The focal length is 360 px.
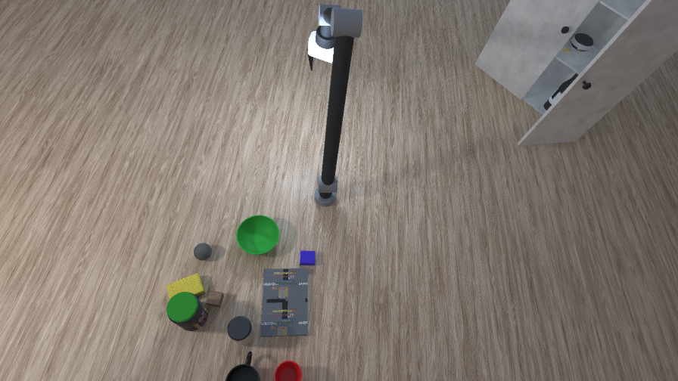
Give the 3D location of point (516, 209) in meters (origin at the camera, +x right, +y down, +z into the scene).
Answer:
(0.716, 0.078, 1.460)

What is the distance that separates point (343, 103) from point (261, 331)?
0.724m

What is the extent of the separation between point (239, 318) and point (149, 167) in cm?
70.6

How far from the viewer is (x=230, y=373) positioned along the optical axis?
100.5cm

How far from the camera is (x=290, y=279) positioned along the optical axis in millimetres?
1196

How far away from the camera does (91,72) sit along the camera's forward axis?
154.7 cm

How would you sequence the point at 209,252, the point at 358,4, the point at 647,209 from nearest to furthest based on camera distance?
the point at 209,252, the point at 647,209, the point at 358,4

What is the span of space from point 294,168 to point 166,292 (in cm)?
62.3

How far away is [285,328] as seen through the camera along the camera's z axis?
111.9 centimetres

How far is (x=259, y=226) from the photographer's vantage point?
1.281m

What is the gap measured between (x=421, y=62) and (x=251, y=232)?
3.980 feet

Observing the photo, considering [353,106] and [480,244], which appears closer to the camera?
[480,244]

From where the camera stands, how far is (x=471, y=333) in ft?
3.925

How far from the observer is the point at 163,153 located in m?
1.392

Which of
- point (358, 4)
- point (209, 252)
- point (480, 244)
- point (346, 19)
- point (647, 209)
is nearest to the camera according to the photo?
point (346, 19)

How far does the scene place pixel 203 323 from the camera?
3.600 feet

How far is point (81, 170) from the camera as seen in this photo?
1317 millimetres

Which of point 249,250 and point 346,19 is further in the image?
point 249,250

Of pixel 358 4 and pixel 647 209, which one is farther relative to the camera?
pixel 358 4

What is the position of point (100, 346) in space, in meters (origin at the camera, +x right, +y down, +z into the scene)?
(-0.693, 0.454, 1.051)

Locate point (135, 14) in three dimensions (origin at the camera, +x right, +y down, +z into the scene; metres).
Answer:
(-0.988, -0.852, 1.754)

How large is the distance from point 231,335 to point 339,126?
0.661 m

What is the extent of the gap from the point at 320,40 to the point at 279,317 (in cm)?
90.7
